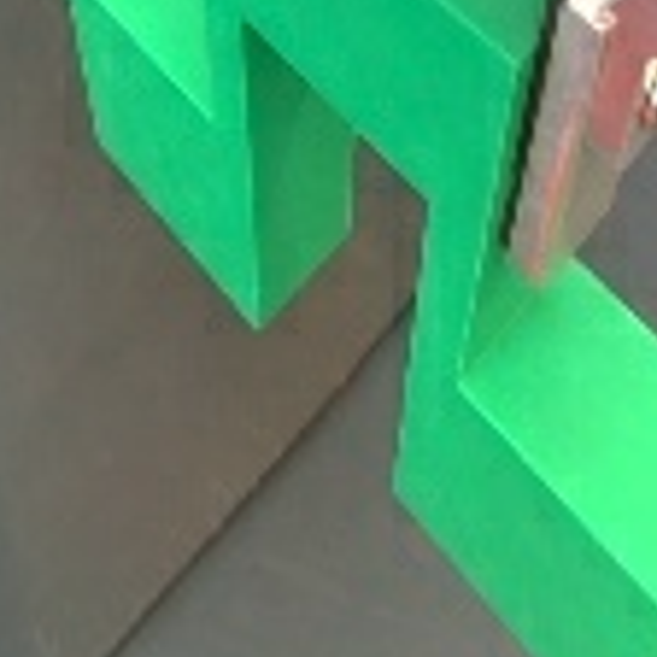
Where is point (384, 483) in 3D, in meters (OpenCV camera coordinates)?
(0.024, 0.050, 0.405)

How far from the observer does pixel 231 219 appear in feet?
0.668

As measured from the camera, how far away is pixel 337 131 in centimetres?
20.5

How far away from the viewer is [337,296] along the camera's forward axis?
0.411 m

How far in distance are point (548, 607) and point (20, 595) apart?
0.231m

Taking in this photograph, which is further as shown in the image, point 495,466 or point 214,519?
point 214,519

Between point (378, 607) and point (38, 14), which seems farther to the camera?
point (378, 607)

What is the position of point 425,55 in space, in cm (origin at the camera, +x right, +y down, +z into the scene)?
(1.4, -2.9, 13.0)

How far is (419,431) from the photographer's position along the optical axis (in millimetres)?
184

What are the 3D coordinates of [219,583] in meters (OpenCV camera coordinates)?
(-0.045, 0.079, 0.386)

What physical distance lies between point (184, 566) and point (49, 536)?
0.058 m

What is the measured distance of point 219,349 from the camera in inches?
14.98

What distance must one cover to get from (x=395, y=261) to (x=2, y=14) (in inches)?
7.53

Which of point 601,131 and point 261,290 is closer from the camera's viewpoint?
point 601,131

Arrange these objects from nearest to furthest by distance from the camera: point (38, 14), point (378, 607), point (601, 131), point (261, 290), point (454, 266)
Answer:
point (601, 131) → point (454, 266) → point (261, 290) → point (38, 14) → point (378, 607)

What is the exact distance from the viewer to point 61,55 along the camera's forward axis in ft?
1.100

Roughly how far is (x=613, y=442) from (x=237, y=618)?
247 millimetres

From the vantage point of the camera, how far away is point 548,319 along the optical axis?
170 mm

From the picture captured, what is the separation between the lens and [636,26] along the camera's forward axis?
10.8cm

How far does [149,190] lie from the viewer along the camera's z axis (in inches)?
9.16

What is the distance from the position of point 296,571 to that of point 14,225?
0.155 meters

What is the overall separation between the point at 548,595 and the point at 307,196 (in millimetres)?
82

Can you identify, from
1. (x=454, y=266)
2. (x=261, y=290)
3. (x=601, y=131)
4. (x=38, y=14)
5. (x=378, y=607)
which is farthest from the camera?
(x=378, y=607)
